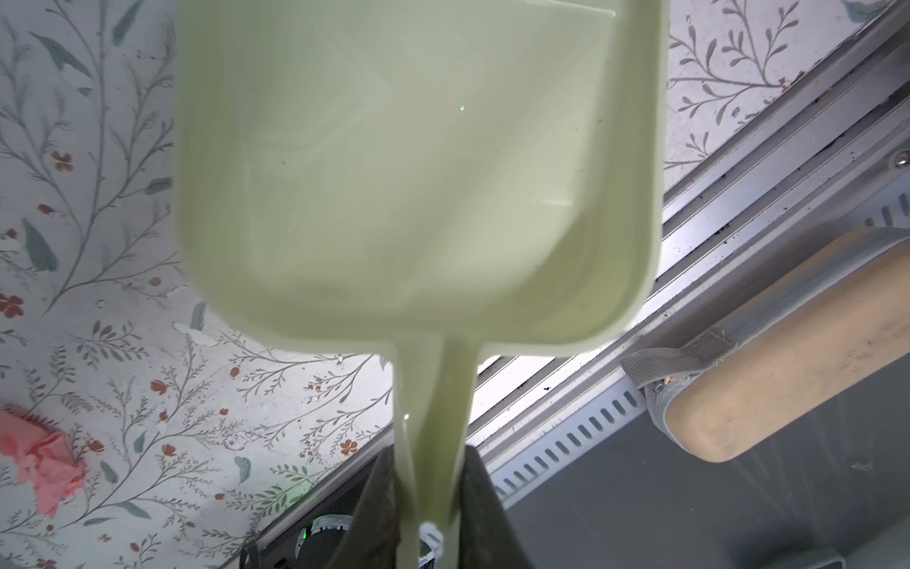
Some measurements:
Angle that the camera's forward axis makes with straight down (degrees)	20
